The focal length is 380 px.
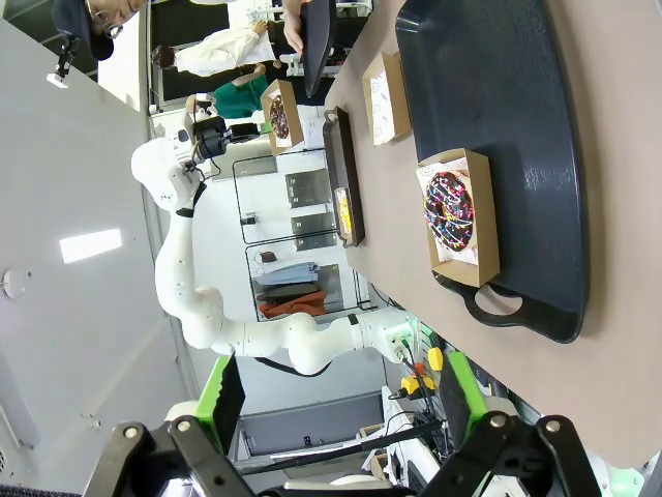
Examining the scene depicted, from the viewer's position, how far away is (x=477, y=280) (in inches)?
14.88

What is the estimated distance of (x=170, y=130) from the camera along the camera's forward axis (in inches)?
153.22

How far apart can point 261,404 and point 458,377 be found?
464.2cm

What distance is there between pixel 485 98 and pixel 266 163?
3.97 meters

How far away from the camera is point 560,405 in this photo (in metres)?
0.30

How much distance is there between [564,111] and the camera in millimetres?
239

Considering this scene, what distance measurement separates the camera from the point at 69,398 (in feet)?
5.79

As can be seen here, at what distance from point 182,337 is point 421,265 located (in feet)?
13.14

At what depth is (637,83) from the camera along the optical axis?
0.17 m

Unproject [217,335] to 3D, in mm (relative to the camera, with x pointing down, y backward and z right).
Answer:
(221, -1005, -332)

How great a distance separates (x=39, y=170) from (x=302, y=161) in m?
2.84

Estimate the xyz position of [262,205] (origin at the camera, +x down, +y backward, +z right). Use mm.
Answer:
(-585, -4167, -835)

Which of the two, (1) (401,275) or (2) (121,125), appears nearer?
(1) (401,275)

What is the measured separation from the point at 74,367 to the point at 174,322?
1976 millimetres

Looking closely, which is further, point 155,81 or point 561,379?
point 155,81

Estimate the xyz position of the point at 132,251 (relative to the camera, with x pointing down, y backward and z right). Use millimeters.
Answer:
(-58, -3169, -1902)

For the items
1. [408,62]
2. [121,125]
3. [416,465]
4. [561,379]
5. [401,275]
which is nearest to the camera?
[561,379]

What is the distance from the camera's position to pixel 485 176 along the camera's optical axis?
361 millimetres

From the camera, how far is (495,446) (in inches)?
3.22

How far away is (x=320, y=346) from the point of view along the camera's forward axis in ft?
3.56

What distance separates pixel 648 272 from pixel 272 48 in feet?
7.89

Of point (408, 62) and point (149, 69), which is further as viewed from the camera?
point (149, 69)

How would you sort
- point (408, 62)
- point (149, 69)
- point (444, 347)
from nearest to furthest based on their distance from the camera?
point (408, 62) → point (444, 347) → point (149, 69)
